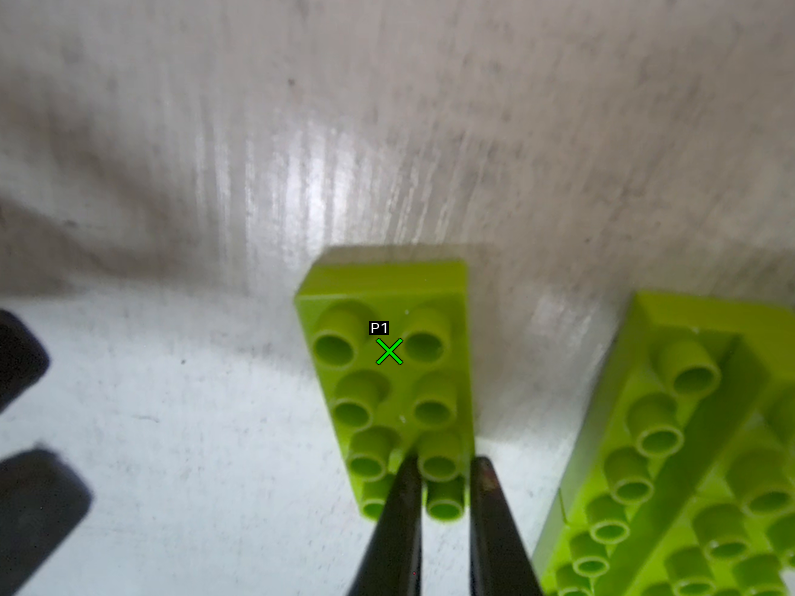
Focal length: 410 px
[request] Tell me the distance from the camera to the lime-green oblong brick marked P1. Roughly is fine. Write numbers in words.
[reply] three inches
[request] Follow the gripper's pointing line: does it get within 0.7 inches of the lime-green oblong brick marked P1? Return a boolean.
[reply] false
